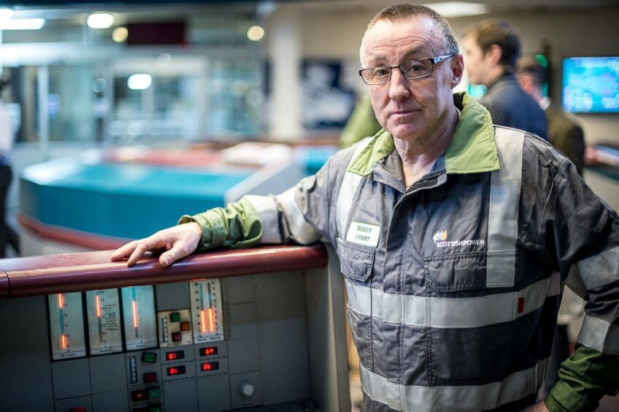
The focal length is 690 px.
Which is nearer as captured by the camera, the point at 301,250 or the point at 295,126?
the point at 301,250

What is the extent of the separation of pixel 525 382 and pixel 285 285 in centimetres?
65

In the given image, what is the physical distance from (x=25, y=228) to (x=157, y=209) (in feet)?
6.82

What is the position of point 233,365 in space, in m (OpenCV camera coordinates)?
(-0.19, 0.41, 1.75)

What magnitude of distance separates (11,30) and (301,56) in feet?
15.7

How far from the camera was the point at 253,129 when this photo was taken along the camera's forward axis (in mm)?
11984

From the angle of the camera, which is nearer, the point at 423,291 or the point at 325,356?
the point at 423,291

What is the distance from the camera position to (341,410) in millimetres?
1756

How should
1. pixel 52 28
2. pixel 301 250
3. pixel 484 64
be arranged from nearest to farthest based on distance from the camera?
pixel 301 250, pixel 484 64, pixel 52 28

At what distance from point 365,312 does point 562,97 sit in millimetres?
10570

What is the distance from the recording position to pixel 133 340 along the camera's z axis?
5.41ft

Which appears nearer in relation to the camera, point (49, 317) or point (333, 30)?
point (49, 317)

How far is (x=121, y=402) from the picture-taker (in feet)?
5.39

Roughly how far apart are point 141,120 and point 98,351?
10.4 m

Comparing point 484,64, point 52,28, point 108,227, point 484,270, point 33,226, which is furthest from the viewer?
point 52,28

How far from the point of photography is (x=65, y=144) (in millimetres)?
11508

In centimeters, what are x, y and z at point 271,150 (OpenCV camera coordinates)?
(-32, -46, 573)

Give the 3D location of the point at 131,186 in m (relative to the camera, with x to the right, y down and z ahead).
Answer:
(-1.16, -0.13, 4.47)

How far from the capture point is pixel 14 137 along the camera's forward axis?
11070mm

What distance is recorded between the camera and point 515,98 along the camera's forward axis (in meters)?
2.71

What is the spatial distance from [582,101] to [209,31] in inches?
245

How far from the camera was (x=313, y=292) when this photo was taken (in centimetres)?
182

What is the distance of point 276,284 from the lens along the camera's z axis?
179cm
